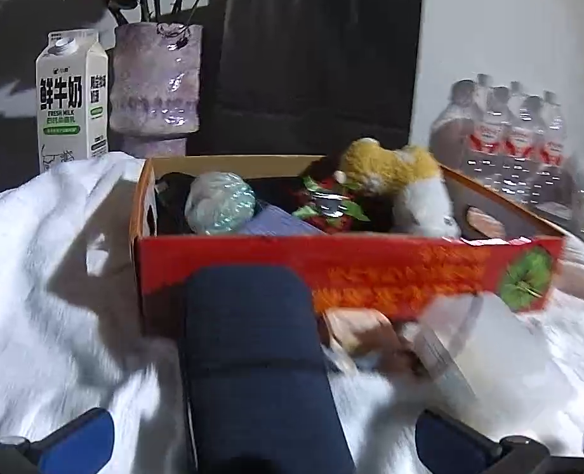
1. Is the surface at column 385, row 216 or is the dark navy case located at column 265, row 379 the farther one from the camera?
The surface at column 385, row 216 sits farther back.
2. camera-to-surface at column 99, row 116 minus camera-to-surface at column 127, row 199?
11 centimeters.
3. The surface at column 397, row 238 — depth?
29 centimeters.
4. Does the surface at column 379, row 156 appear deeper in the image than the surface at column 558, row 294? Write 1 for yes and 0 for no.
1
